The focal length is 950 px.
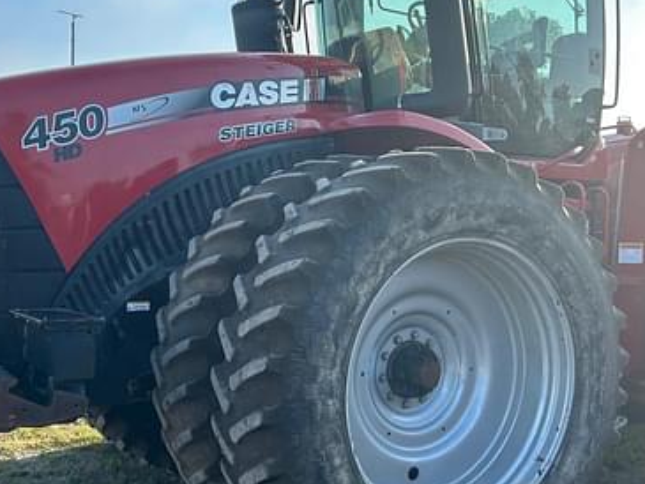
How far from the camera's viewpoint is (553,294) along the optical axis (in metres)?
3.74

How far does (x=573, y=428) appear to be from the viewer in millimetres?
3722

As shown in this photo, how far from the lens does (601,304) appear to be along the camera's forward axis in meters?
3.82

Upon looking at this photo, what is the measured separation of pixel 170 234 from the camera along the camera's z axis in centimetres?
368

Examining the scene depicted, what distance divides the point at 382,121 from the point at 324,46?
4.16ft

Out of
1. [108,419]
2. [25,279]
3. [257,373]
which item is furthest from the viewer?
[108,419]

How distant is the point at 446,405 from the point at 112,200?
154cm

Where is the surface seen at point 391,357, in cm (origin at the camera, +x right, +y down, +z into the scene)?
(26, 44, 362)

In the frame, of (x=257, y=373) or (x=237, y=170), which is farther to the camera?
(x=237, y=170)

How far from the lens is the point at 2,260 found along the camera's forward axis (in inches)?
137

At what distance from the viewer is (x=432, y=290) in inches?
148

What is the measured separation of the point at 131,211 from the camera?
142 inches

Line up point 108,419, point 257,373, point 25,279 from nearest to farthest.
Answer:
point 257,373, point 25,279, point 108,419

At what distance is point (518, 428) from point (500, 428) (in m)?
0.07

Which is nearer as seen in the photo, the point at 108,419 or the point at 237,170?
the point at 237,170

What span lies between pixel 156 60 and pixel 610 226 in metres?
2.77

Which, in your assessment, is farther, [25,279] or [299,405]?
[25,279]

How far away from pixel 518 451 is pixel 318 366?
3.91ft

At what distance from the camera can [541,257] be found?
12.1 ft

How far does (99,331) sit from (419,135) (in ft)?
5.02

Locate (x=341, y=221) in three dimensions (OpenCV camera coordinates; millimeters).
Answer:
(64, -67, 3116)

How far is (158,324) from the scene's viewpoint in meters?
3.32

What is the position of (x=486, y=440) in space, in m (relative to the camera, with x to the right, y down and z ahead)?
(0.66, 0.80, 3.84)
